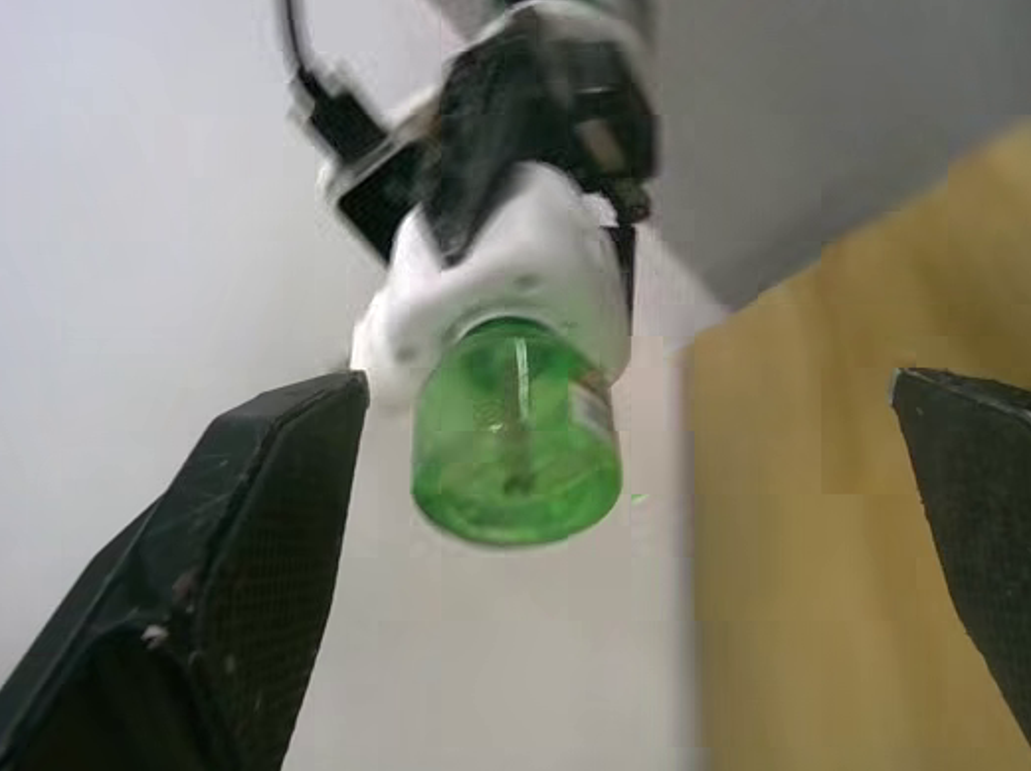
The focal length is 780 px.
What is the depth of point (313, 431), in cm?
8.2
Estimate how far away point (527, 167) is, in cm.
16.5
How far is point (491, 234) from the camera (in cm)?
15.2
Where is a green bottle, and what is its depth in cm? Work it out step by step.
Pixel: (517, 459)
Endpoints: (517, 319), (517, 544)
Apparent size = 544 - 319 = 225 px
Physical size ≈ 4.2 cm
Distance = focal length × physical size / apparent size = 780 × 4.2 / 225 = 14.6 cm
